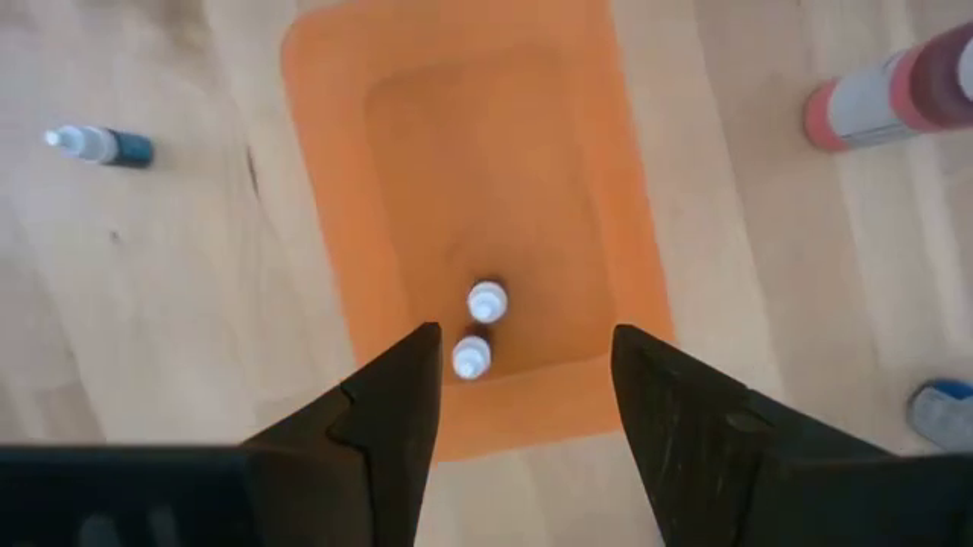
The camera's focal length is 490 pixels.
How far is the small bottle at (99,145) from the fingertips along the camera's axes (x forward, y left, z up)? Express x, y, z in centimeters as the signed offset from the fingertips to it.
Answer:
(12.3, 19.5, 8.1)
